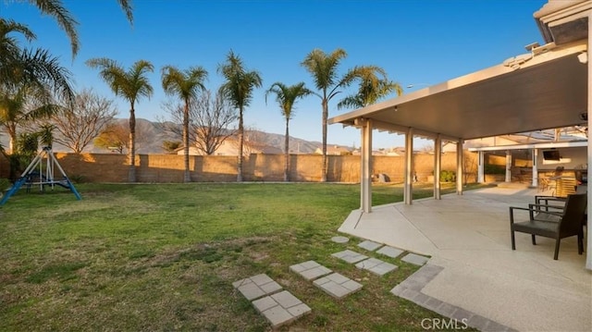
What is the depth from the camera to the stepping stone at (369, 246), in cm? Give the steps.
Edge pixels: (357, 245), (382, 244)
Real size across the line of sight ≈ 39.5 cm
Apparent size = sqrt((382 - 357)^2 + (245 - 244)^2) = 25 px
Focal length ≈ 260 px
Distance from the camera = focal length * real size / apparent size = 260 * 39.5 / 25 = 410.8 cm
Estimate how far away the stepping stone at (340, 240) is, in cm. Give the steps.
Edge pixels: (330, 239), (349, 239)
Real size across the line of sight ≈ 31.3 cm
Apparent size = 349 - 330 = 19 px
Distance from the camera = focal length * real size / apparent size = 260 * 31.3 / 19 = 428.3 cm
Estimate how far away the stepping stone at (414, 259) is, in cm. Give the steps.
Edge pixels: (403, 256), (426, 262)
Real size across the line of sight ≈ 32.8 cm
Apparent size = sqrt((426 - 403)^2 + (262 - 256)^2) = 24 px
Distance from the camera = focal length * real size / apparent size = 260 * 32.8 / 24 = 355.3 cm
